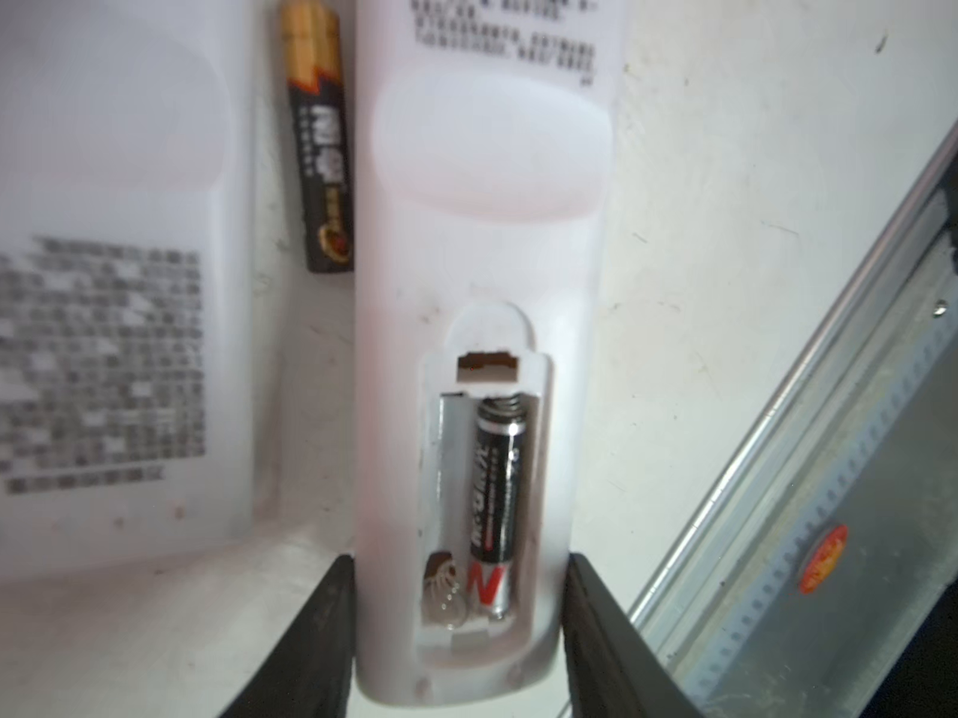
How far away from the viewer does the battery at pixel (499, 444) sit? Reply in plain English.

The camera sees the battery at pixel (499, 444) at a depth of 79 mm.

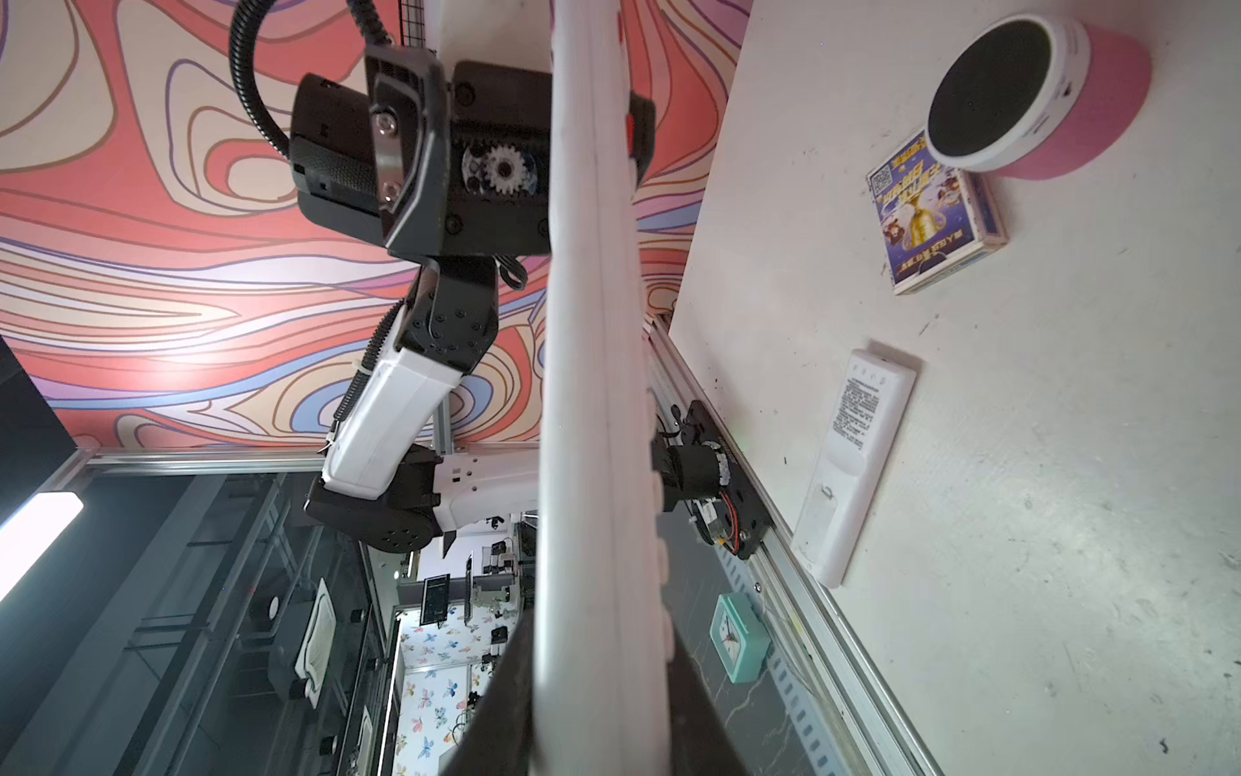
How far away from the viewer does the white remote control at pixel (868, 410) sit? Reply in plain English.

The camera sees the white remote control at pixel (868, 410) at a depth of 318 mm.

